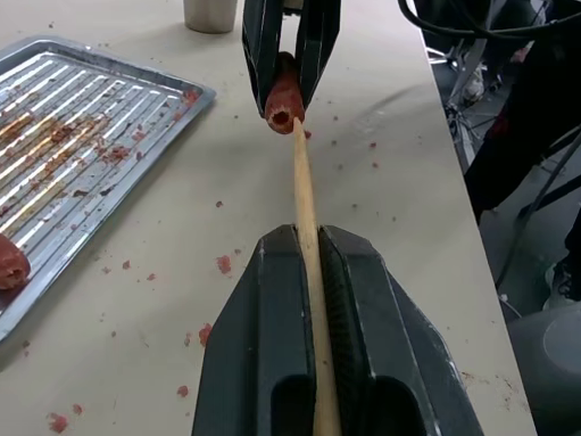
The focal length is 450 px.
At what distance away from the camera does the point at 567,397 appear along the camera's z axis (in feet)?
1.108

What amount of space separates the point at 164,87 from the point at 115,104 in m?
0.040

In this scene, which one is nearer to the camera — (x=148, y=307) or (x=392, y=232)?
(x=148, y=307)

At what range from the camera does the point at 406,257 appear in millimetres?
227

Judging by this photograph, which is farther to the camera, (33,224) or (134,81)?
(134,81)

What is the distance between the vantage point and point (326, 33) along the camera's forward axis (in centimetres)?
17.9

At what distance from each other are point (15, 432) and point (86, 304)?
0.165 feet

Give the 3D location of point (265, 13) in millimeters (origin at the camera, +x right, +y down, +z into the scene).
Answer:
(-10, -81, 176)

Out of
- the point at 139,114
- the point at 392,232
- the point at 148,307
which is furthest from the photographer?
the point at 139,114

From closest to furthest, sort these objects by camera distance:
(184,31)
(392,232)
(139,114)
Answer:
1. (392,232)
2. (139,114)
3. (184,31)

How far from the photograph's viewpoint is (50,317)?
16.8 centimetres

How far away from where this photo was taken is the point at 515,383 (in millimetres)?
185

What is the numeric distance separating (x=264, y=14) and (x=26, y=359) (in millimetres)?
156

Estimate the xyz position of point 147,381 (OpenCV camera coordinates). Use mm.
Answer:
(-51, 58, 159)

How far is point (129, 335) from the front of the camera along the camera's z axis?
170mm

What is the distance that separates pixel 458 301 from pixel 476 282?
0.058ft

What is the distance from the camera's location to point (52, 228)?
0.637ft

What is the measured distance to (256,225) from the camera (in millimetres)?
225

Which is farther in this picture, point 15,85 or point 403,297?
point 15,85

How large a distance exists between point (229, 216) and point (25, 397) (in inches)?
4.57

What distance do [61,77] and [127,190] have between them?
14.0 centimetres

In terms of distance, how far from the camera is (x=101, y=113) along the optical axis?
0.275 metres

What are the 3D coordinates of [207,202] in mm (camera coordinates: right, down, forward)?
(-43, -8, 233)
